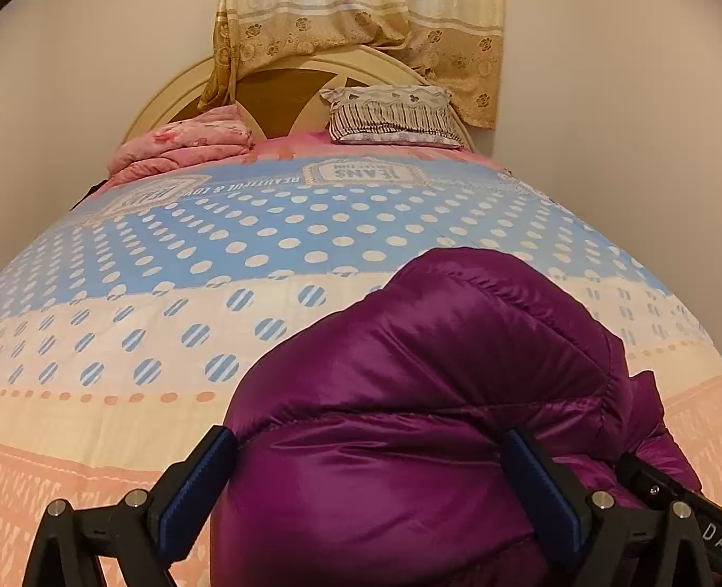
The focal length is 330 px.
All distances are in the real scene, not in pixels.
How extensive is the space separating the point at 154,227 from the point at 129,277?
194mm

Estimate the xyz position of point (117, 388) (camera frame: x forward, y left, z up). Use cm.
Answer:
(21.2, 20.5, -7.1)

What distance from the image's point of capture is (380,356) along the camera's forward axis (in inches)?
3.77

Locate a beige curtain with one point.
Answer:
[364,9]

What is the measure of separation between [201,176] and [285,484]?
95.5cm

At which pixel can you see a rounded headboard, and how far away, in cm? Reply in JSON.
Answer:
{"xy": [285, 84], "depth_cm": 130.0}

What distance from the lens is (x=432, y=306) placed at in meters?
0.10

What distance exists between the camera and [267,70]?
124.1cm

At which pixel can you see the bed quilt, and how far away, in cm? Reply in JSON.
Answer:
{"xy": [150, 298], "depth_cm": 32.1}

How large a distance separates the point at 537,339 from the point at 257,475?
97mm

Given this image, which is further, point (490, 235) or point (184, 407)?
point (490, 235)

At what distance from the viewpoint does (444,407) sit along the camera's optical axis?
0.09 m

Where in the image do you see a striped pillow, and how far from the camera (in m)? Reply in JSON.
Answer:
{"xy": [391, 113], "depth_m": 1.252}

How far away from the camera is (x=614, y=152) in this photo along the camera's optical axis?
115.6 cm

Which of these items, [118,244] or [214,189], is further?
[214,189]

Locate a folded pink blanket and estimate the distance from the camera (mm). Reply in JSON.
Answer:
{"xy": [183, 143], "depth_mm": 996}

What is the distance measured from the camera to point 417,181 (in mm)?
734

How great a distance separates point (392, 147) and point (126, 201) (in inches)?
37.33

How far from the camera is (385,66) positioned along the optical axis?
1299mm

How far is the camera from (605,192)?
1295mm

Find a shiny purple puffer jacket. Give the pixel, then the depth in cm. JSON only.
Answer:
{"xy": [417, 372], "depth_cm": 9.3}

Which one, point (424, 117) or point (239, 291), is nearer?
point (239, 291)

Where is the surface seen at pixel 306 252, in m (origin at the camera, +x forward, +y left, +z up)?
(0.407, 0.067, 0.052)
